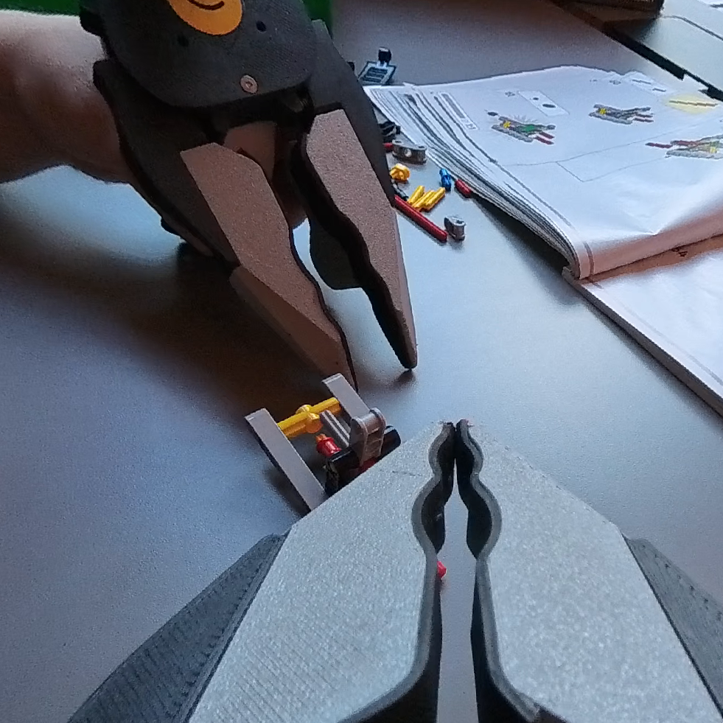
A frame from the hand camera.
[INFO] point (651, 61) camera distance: 58.8 cm
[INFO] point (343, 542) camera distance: 9.3 cm
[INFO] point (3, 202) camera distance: 38.6 cm
